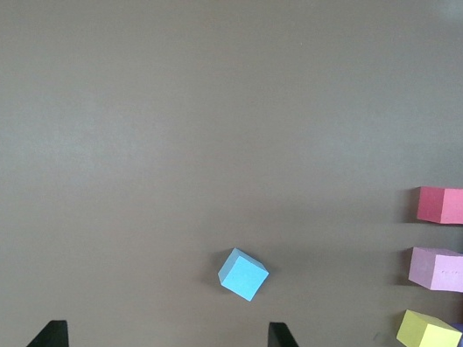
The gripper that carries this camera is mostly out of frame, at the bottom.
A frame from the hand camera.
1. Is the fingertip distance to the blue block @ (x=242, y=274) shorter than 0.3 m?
No.
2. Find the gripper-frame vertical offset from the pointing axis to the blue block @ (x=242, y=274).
0.077 m down.
